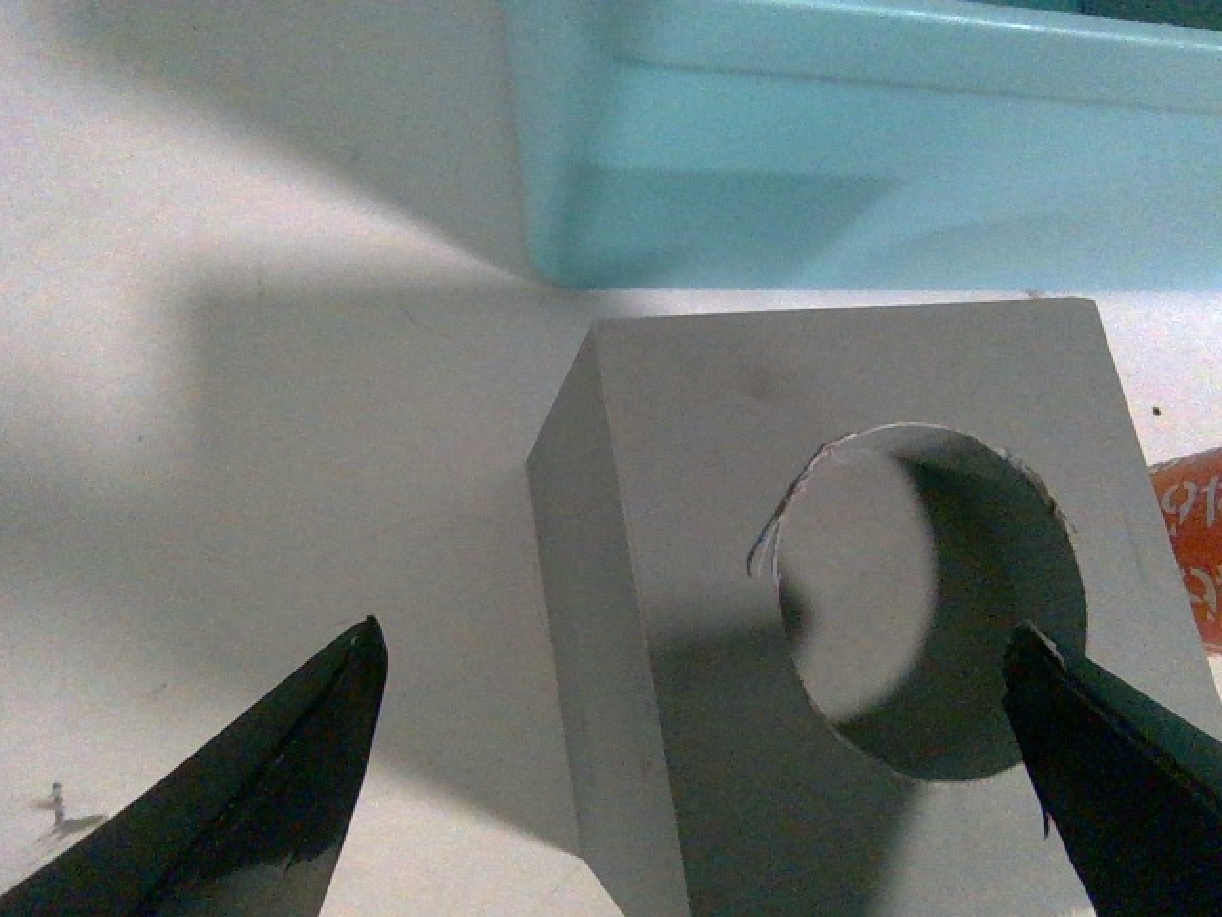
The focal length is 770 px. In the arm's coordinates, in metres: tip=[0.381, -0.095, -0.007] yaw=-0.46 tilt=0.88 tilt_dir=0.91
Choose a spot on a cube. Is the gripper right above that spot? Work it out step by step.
Cube: pixel (707, 461)
Where the gripper would land: (677, 630)
Gap right in the image ≈ 0.002 m
Gap up in the image ≈ 0.021 m
Image right, in the arm's axes = (cos(yaw), sin(yaw)) = (cos(-0.46), sin(-0.46)) = (0.896, -0.444)
Image up, in the arm's axes = (-sin(yaw), cos(yaw)) = (0.444, 0.896)
Move = gap right * image right + gap up * image up = 0.002 * (0.896, -0.444) + 0.021 * (0.444, 0.896) = (0.011, 0.018) m
Target = tip + move = (0.381, -0.095) + (0.011, 0.018) = (0.392, -0.077) m
Length of the move = sqrt(0.011^2 + 0.018^2) = 0.021 m
Lined up (within 0.02 m)? 0.021 >= 0.02, so no
